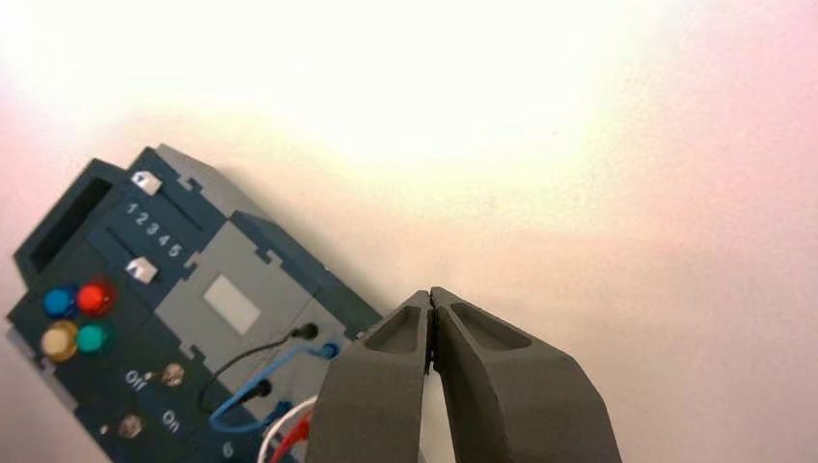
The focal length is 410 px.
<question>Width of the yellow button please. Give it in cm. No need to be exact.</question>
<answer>About 3cm.</answer>
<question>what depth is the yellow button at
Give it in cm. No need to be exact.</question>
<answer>About 34cm.</answer>
